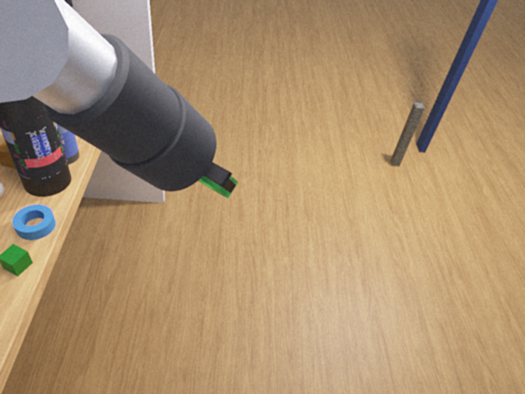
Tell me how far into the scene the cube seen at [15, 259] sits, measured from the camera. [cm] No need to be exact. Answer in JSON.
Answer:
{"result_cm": 60}
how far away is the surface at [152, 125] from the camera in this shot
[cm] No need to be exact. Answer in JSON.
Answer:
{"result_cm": 31}
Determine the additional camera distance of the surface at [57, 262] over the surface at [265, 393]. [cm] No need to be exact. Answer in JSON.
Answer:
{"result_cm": 22}
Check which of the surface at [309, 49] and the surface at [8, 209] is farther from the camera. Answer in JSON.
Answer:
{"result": "surface at [309, 49]"}
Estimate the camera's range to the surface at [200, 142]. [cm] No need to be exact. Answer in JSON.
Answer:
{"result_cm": 36}
